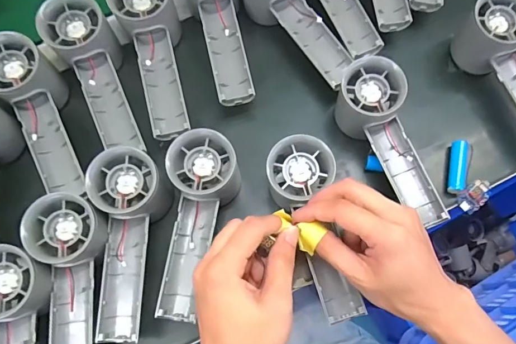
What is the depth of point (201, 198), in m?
0.30
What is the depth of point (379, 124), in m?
0.32
